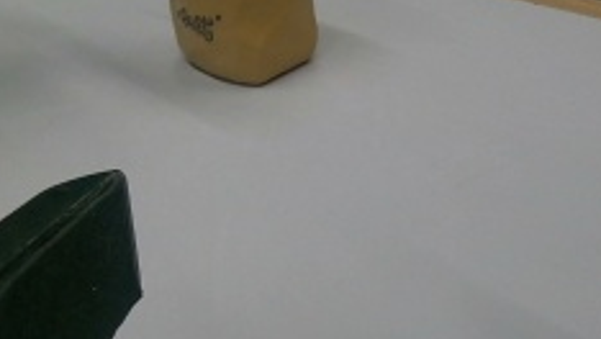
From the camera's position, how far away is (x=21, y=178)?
0.257 m

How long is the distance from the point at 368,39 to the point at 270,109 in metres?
0.099

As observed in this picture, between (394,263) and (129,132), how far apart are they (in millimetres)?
153

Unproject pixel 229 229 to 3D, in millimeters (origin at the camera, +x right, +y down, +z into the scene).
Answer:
(-27, 23, 220)

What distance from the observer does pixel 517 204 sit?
21.8 cm

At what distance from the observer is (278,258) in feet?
0.674

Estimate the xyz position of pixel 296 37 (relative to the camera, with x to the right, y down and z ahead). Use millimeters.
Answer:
(-1, -72, 308)

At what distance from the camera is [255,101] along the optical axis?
0.983ft

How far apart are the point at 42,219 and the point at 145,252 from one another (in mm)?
141

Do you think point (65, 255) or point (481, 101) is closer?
point (65, 255)

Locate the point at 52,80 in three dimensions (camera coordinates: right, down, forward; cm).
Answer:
(-14.0, -5.0, 33.3)

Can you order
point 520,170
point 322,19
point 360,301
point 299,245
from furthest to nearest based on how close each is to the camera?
1. point 322,19
2. point 520,170
3. point 299,245
4. point 360,301

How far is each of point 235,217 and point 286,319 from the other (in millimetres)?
57

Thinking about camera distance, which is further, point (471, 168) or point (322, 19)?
point (322, 19)

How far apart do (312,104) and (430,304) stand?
5.61 inches

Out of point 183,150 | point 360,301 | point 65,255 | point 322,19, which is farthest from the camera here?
point 322,19

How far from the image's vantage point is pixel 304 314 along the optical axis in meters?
0.183

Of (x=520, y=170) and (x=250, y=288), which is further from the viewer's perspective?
(x=520, y=170)

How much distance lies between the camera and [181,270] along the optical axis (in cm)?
20.4

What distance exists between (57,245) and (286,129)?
0.205 metres

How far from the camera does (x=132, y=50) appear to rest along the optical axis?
360 mm

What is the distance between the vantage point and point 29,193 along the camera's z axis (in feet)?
0.814

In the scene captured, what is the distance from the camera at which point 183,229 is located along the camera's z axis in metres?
0.222
